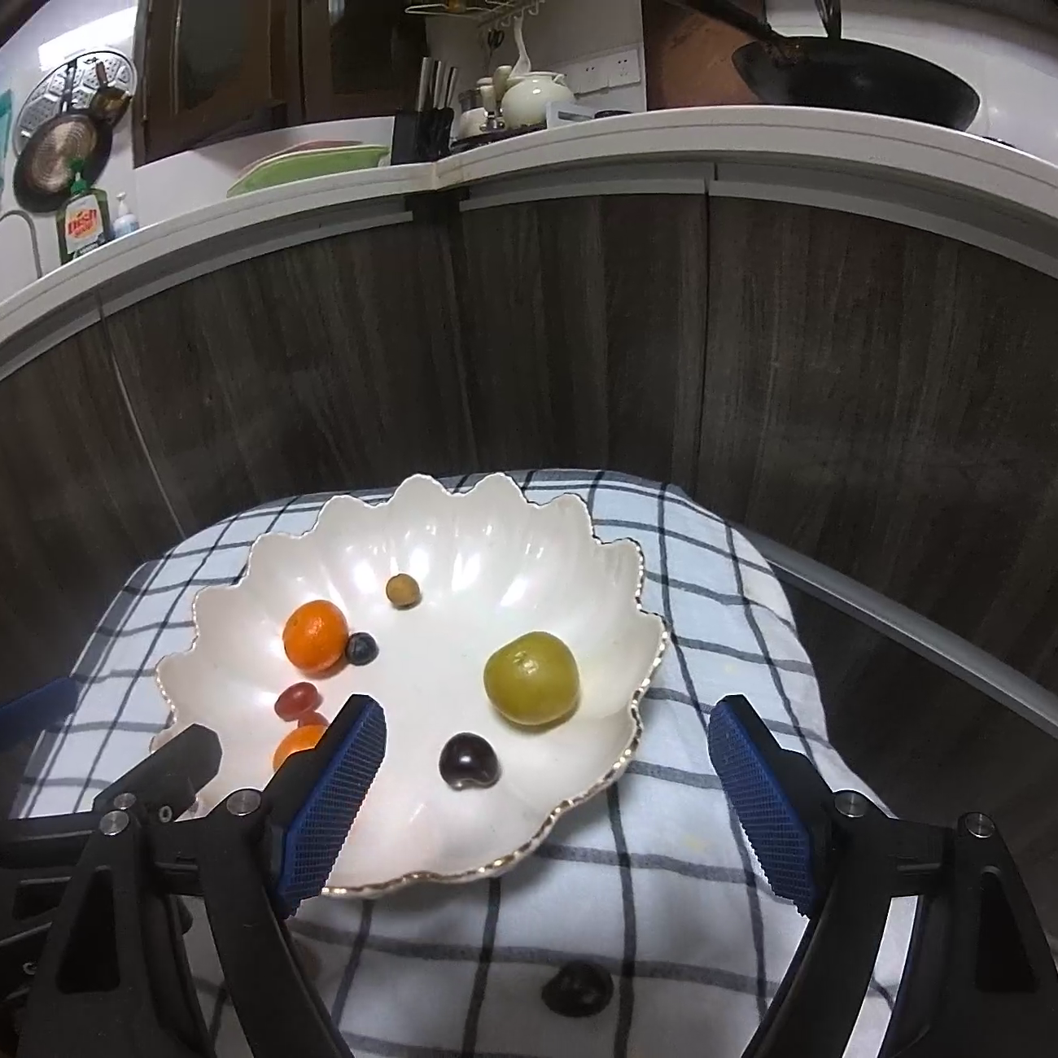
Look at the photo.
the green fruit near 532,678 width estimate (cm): 4.7
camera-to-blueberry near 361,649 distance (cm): 29.5
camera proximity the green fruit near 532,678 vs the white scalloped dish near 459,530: green fruit
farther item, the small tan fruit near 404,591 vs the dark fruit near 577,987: small tan fruit
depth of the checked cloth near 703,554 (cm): 36.0
